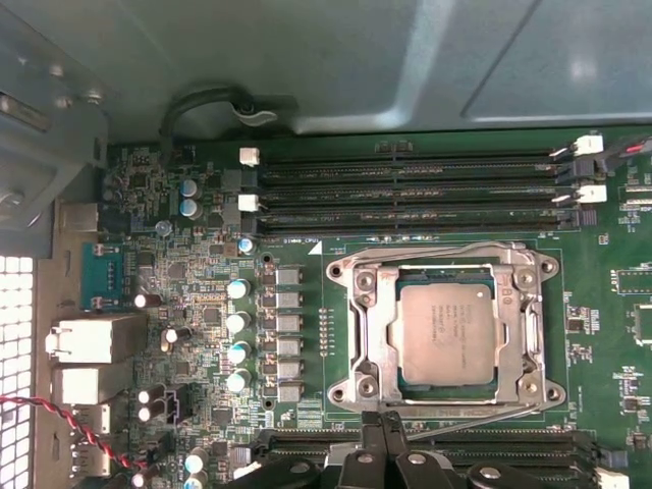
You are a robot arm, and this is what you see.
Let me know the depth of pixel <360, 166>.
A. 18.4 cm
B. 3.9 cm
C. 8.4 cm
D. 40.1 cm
A
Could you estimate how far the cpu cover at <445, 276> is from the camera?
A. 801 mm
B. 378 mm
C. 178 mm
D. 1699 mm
C
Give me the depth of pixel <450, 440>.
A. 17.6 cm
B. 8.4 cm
A
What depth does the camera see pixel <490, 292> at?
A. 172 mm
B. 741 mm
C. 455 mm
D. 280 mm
A
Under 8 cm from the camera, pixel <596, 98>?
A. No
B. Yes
A
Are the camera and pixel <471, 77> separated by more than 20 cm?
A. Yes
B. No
B
